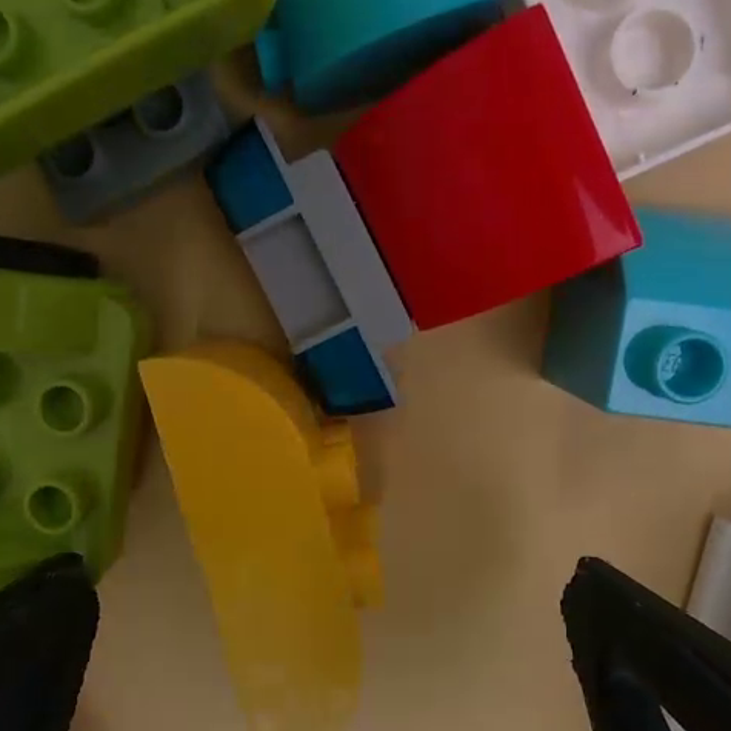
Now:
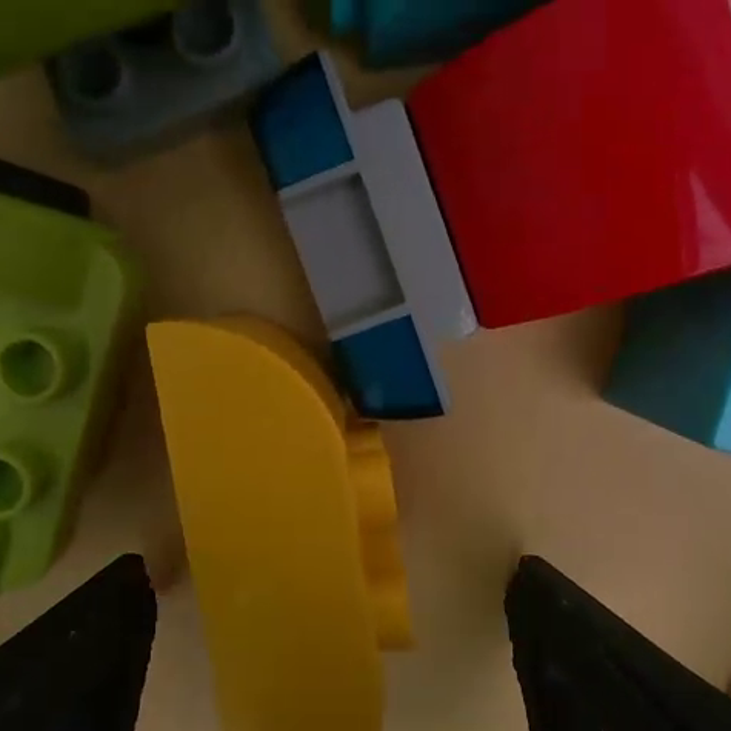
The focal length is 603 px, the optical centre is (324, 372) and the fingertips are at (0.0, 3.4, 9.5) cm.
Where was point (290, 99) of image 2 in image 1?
[236, 159]
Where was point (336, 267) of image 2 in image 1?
[292, 292]
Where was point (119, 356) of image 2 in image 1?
[134, 387]
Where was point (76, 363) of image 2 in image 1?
[101, 399]
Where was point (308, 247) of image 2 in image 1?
[268, 278]
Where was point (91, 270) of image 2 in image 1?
[101, 319]
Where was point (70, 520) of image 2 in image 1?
[118, 531]
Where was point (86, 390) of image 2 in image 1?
[114, 419]
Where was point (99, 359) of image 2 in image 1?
[120, 392]
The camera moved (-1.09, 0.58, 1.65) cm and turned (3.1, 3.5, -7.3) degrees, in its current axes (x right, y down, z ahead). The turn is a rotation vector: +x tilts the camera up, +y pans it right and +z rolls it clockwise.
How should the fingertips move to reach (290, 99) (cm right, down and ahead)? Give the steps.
In image 1: (236, 159)
Lens distortion: small
Without the rotation = (236, 159) rotated by (-3.1, -3.5, 7.3) degrees = (226, 182)
Disparity in y = 182 - 99 = 83 px
Pixels from centre = 182 - 372 = -190 px
Depth = (focal length · move down - pixels from centre · move ahead) / disparity = (603 · 0.58 - (-190) · 1.65) / 83 = (349.74 - (-313.5)) / 83 = 663.24 / 83 = 8.0 cm
Right of the camera = (x - centre x) · depth / focal length = (290 - 324) · 8.0 / 603 = -0.5 cm
Down from the camera = (y - centre y) · depth / focal length = (99 - 372) · 8.0 / 603 = -3.6 cm
From the fingertips = (right, down, depth) - fingertips = (-0.5, -3.6, 8.0) - (0.0, 3.4, 9.5) = (-0.5, -7.0, -1.5) cm
Between the fingers? no
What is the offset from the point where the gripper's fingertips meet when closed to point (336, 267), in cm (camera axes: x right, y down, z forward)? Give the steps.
In image 1: (292, 292)
Lens distortion: small
Without the rotation = (292, 292) rotated by (-3.1, -3.5, 7.3) degrees = (264, 319)
Disparity in x = 264 - 336 = -72 px
Pixels from centre = 264 - 324 = -60 px
Depth = (focal length · move right - pixels from centre · move ahead) / disparity = (603 · (-1.09) - (-60) · 1.65) / (-72) = (-657.27 - (-99)) / (-72) = -558.27 / (-72) = 7.8 cm
Right of the camera = (x - centre x) · depth / focal length = (336 - 324) · 7.8 / 603 = 0.2 cm
Down from the camera = (y - centre y) · depth / focal length = (267 - 372) · 7.8 / 603 = -1.4 cm
From the fingertips = (right, down, depth) - fingertips = (0.2, -1.4, 7.8) - (0.0, 3.4, 9.5) = (0.2, -4.8, -1.7) cm
Between the fingers? no
